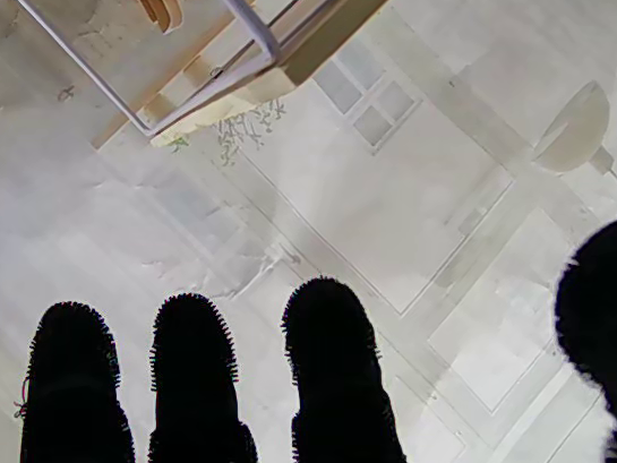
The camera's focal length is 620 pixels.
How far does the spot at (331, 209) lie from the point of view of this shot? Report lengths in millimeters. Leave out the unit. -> 694
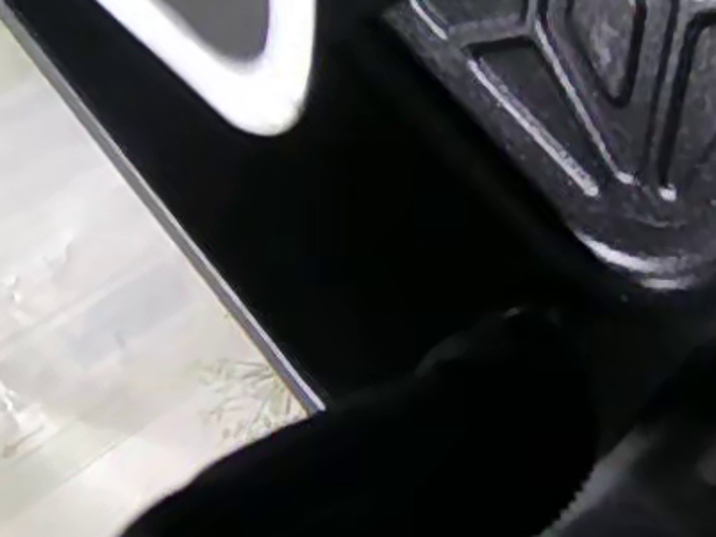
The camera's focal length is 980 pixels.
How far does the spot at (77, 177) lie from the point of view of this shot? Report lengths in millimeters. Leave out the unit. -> 802
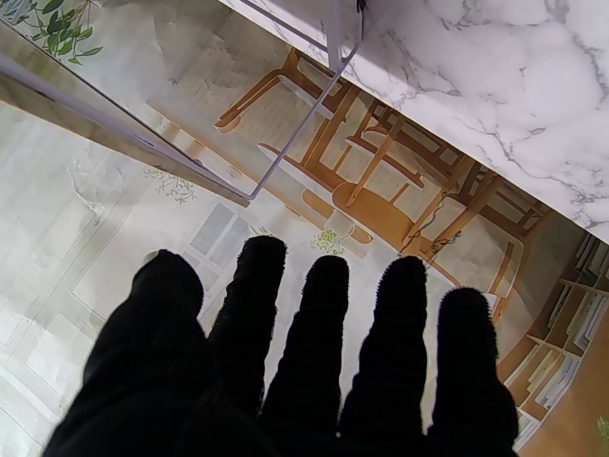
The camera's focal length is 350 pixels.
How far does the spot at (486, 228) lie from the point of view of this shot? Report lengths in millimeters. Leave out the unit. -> 602
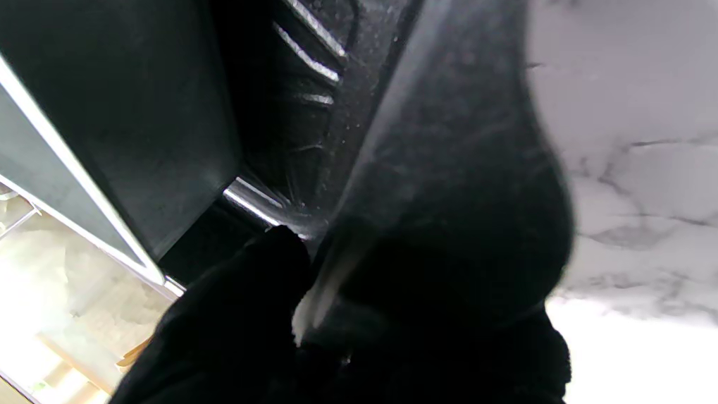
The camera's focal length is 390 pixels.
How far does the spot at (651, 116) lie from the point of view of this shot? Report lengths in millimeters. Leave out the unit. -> 92
